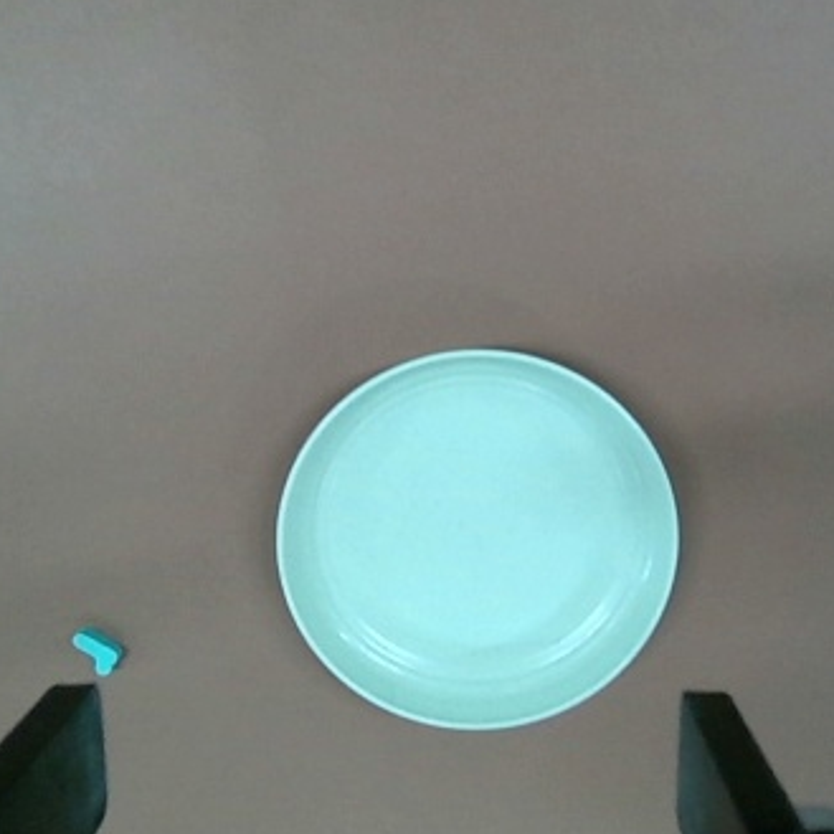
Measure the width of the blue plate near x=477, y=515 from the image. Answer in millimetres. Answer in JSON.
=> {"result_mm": 199}
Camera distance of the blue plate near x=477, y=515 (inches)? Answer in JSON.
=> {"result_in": 19.8}
